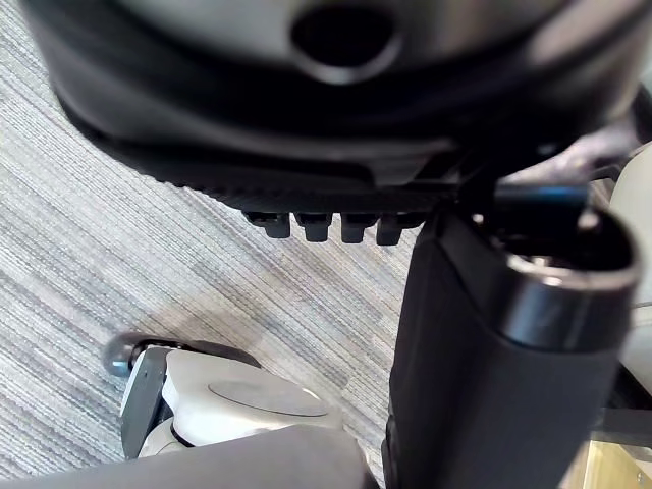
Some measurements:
From where the picture was taken, the surface at (204, 188) is about 6.6 cm away.
Of the surface at (587, 312) and the surface at (234, 299), the camera is farther from the surface at (234, 299).
The surface at (241, 295) has a depth from the camera of 46.3 cm.
The surface at (152, 333) appears at a camera distance of 41.6 cm.
